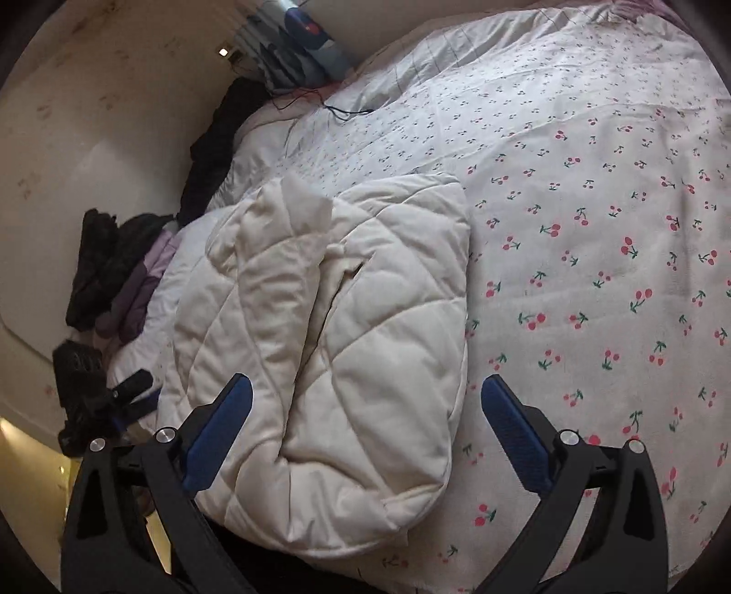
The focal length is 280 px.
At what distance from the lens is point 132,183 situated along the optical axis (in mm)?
735

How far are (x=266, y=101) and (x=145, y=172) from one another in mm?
546

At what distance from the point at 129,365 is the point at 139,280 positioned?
0.21 meters

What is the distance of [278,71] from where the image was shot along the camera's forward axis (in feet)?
2.42

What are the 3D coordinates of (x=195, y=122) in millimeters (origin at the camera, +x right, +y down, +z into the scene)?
(-745, -782, 916)

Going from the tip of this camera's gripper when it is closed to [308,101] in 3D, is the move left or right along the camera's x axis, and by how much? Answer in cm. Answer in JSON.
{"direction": "left", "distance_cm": 18.2}

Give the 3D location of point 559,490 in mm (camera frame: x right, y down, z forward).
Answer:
(46, 45, 42)

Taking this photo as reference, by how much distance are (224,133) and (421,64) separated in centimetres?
71.4

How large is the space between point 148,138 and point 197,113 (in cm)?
27.0

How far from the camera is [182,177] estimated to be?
876 millimetres

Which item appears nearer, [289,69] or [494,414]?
[494,414]

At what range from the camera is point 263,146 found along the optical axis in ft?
2.46

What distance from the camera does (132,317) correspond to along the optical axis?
0.51 m

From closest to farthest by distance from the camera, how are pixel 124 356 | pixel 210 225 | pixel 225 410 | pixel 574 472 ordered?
pixel 574 472 < pixel 225 410 < pixel 124 356 < pixel 210 225

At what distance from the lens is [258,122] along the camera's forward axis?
776 mm

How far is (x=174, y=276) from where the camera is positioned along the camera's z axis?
59.1 centimetres

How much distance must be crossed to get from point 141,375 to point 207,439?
0.609 feet

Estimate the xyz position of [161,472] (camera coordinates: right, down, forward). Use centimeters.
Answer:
(-5.0, 4.3, 4.6)

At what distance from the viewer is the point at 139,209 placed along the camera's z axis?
2.472 feet

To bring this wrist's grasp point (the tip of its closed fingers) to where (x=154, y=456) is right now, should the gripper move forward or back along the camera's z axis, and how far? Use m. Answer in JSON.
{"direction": "back", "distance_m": 0.079}

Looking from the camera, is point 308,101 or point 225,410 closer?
point 225,410

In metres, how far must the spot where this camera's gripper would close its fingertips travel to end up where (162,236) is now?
0.75

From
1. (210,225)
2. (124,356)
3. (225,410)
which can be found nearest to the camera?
(225,410)

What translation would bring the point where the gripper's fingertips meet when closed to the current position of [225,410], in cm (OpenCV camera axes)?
(-4.9, 0.3, -4.5)

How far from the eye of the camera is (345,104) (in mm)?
643

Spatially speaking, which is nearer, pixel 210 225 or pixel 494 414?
pixel 494 414

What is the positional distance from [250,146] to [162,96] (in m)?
0.72
